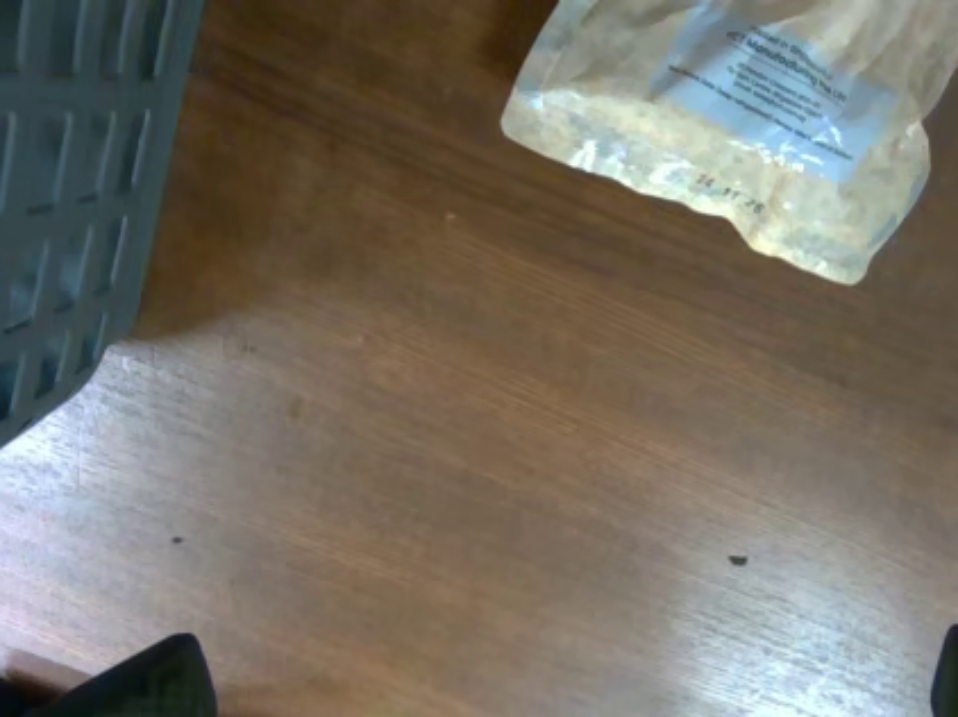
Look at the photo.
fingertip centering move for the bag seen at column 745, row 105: 5.3 cm right and 5.6 cm up
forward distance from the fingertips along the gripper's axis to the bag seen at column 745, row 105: 18.4 cm
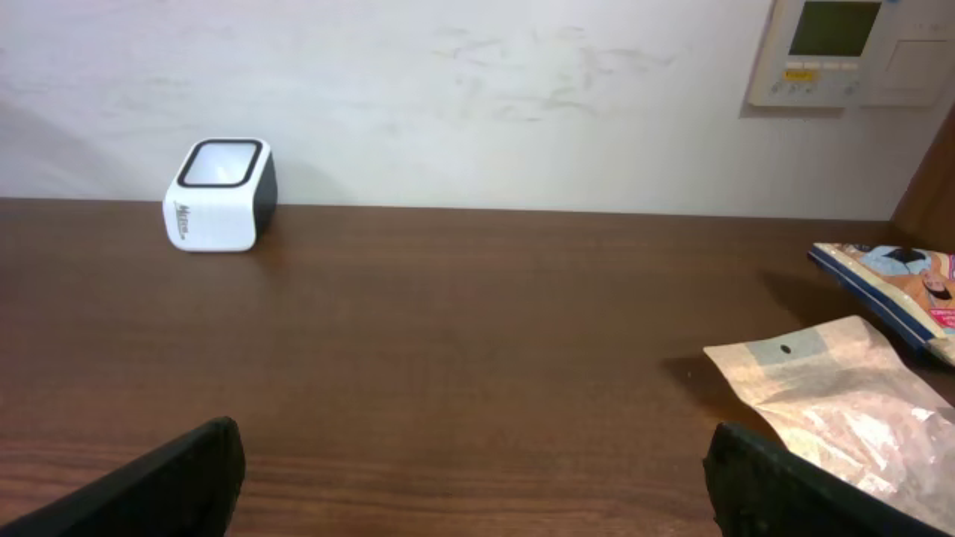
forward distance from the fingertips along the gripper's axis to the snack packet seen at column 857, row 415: 17.4 cm
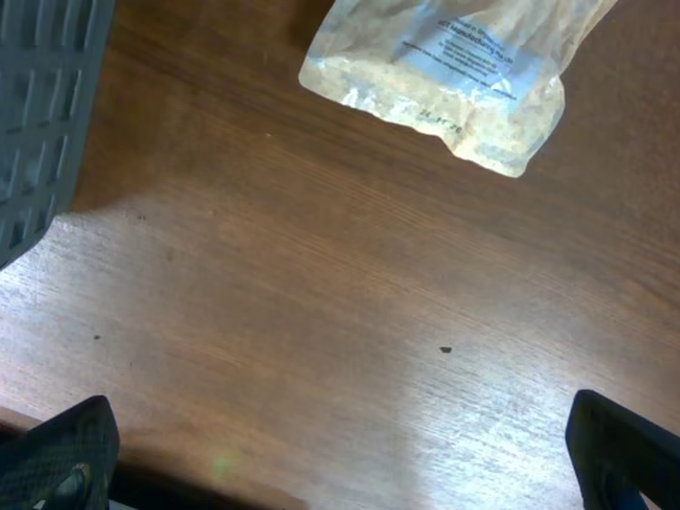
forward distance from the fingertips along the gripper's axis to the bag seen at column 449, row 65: 18.6 cm
